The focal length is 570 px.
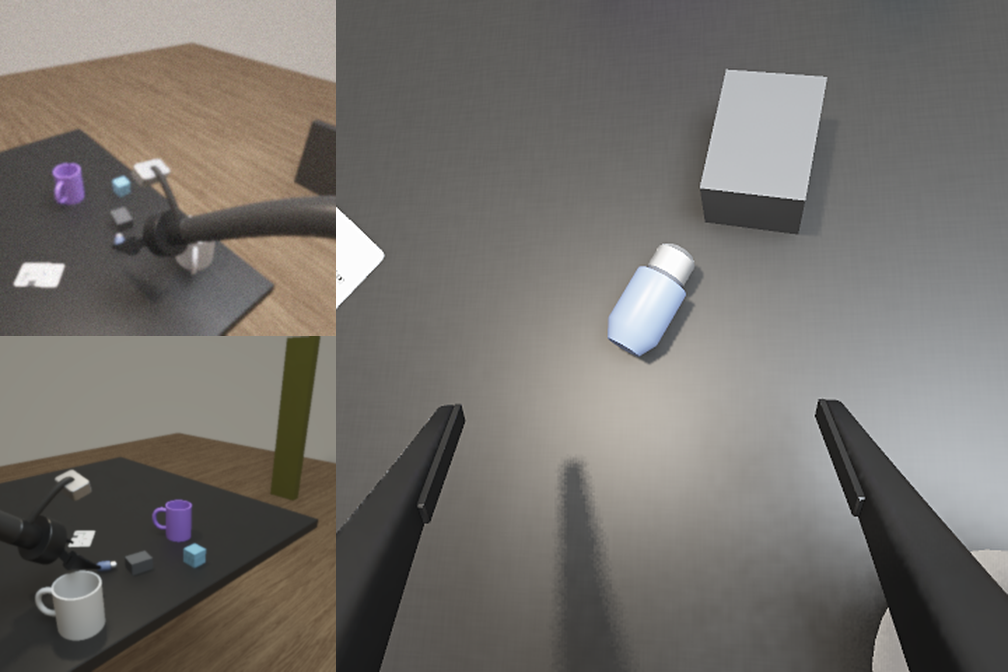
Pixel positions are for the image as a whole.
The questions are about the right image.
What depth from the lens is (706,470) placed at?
0.211 m

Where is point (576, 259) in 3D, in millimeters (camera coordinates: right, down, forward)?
(-41, -32, 240)

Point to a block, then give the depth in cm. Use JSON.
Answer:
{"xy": [762, 150], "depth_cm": 21.0}

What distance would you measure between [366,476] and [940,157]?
0.263 metres

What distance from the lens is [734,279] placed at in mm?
229

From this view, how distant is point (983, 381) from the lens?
20.7cm

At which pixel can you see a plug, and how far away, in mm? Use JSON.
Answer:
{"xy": [650, 300], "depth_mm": 208}

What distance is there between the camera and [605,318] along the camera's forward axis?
23.1 centimetres

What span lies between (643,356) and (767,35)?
15.4 centimetres

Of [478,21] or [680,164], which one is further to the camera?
[478,21]

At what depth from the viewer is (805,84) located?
215 millimetres

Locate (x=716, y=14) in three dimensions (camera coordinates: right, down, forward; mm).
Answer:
(20, -147, 263)

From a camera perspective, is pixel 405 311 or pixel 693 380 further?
pixel 405 311

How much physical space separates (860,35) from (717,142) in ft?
0.306

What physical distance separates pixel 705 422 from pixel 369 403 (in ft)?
0.462

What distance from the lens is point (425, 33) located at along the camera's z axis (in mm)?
283

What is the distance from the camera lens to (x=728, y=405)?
0.709 feet

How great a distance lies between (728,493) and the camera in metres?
0.208
